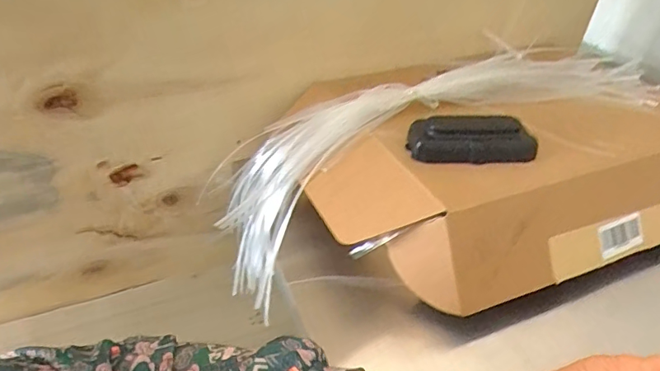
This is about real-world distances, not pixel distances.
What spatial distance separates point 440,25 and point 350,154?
0.239m

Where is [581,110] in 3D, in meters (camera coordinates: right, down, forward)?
(0.257, -0.076, 0.502)

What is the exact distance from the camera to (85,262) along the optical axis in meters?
0.575

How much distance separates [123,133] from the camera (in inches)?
19.38

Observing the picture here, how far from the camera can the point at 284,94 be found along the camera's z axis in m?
0.545

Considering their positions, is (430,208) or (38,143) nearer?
(430,208)

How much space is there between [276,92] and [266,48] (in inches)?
2.42

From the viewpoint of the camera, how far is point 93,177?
0.514 meters

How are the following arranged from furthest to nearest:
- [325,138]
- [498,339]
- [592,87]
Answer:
[592,87] > [325,138] > [498,339]

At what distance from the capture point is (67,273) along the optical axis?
572 millimetres

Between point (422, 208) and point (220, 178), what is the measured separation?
0.265 meters

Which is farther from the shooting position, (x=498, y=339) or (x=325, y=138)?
(x=325, y=138)

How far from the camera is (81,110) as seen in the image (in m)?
0.460

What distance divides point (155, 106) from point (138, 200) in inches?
5.03

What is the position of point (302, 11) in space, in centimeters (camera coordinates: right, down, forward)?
(-2.7, -17.1, 47.8)

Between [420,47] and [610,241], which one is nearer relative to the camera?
[610,241]

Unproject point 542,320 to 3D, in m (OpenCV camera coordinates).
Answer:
(0.183, 0.116, 0.422)

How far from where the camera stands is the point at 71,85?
0.439 metres

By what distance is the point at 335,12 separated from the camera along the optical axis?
498mm

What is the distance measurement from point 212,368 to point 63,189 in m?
0.326

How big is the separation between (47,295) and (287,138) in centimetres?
36.0

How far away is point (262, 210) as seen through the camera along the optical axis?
18.87 inches

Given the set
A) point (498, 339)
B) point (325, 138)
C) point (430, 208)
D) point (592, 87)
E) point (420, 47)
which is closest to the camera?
point (430, 208)
